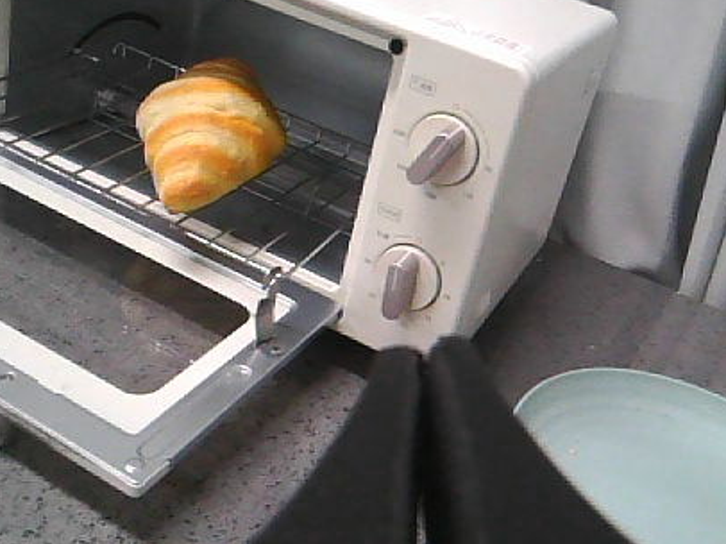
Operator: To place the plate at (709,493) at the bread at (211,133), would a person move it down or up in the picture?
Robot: up
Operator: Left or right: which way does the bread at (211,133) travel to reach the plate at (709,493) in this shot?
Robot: right
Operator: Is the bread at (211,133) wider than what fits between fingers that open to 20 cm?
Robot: No
